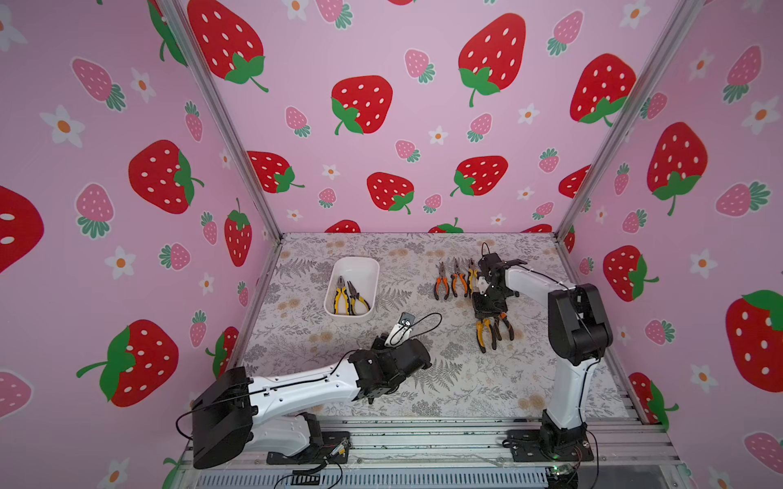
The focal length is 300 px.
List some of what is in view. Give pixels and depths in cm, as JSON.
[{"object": "orange black pliers in box", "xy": [454, 277], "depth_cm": 108.8}, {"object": "white plastic storage box", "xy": [363, 271], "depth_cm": 109.6}, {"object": "yellow handled pliers in box", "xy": [472, 271], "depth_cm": 109.6}, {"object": "small yellow diagonal pliers", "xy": [355, 296], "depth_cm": 103.4}, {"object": "aluminium rail frame", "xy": [386, 451], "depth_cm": 75.7}, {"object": "yellow black combination pliers", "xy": [341, 287], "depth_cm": 105.0}]
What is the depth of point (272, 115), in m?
0.90
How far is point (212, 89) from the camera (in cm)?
81.1
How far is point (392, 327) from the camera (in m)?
0.97
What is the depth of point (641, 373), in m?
0.85
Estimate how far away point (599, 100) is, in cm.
86.8
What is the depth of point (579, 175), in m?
1.06
